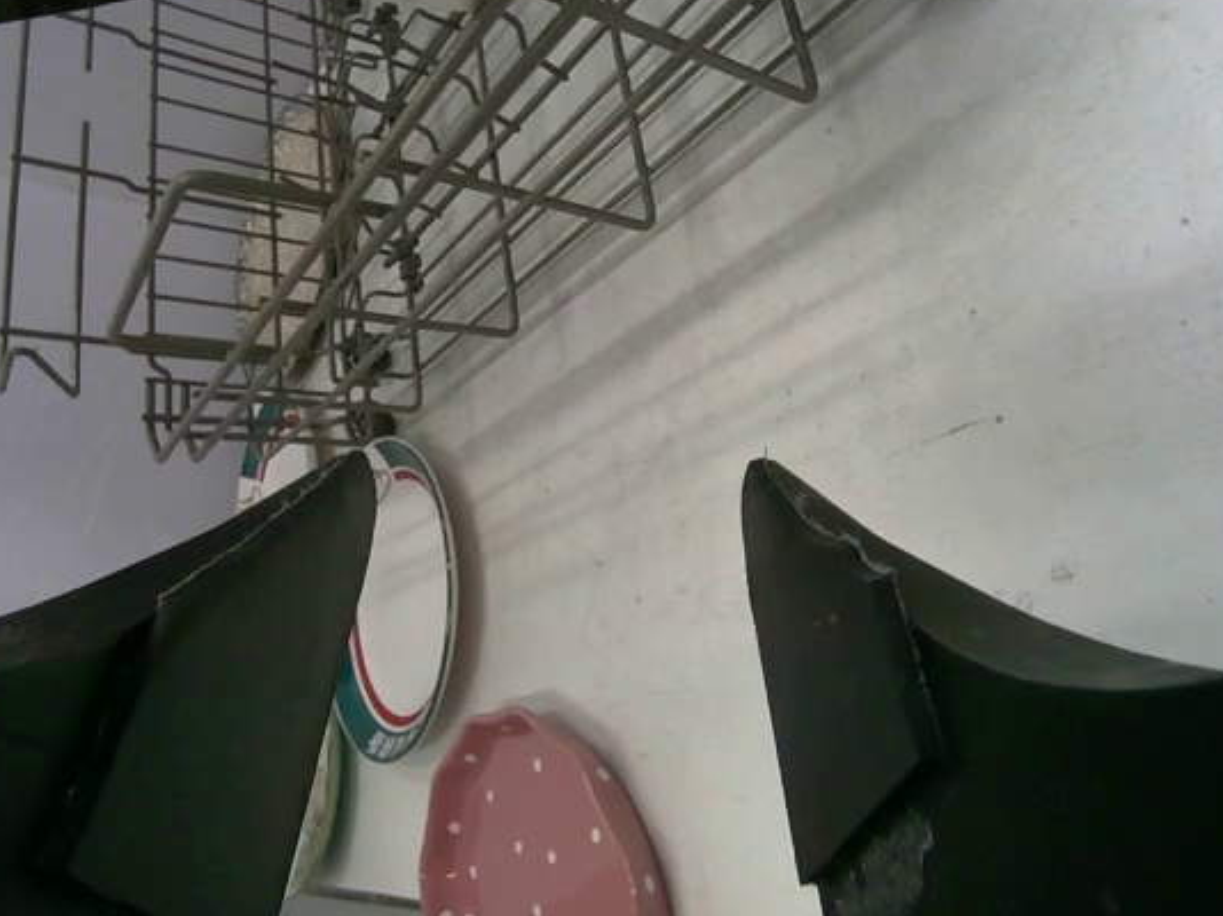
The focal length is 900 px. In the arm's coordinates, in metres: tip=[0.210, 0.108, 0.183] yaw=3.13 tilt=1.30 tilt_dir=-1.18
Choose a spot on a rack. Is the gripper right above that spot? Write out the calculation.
Rack: at (447, 149)
Spot straight below the gripper: (1085, 518)
Gap right in the image ≈ -0.121 m
Gap up in the image ≈ 0.118 m
Image right, in the arm's axes = (cos(yaw), sin(yaw)) = (cos(3.13), sin(3.13)) = (-1.000, 0.012)
Image up, in the arm's axes = (-sin(yaw), cos(yaw)) = (-0.012, -1.000)
Move = gap right · image right + gap up · image up = -0.121 · (-1.000, 0.012) + 0.118 · (-0.012, -1.000) = (0.120, -0.119) m
Target = tip + move = (0.210, 0.108) + (0.120, -0.119) = (0.330, -0.011) m
Length of the move = √(0.120² + (-0.119)²) = 0.169 m
Lined up (within 0.02 m)? 0.169 ≥ 0.02, so no
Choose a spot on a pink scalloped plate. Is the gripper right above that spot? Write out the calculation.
Pink scalloped plate: at (534, 827)
Spot straight below the gripper: (1085, 518)
Gap right in the image ≈ -0.267 m
Gap up in the image ≈ -0.138 m
Image right, in the arm's axes = (cos(yaw), sin(yaw)) = (cos(3.13), sin(3.13)) = (-1.000, 0.012)
Image up, in the arm's axes = (-sin(yaw), cos(yaw)) = (-0.012, -1.000)
Move = gap right · image right + gap up · image up = -0.267 · (-1.000, 0.012) + (-0.138) · (-0.012, -1.000) = (0.269, 0.135) m
Target = tip + move = (0.210, 0.108) + (0.269, 0.135) = (0.479, 0.243) m
Length of the move = √(0.269² + 0.135²) = 0.301 m
Lined up (within 0.02 m)? 0.301 ≥ 0.02, so no
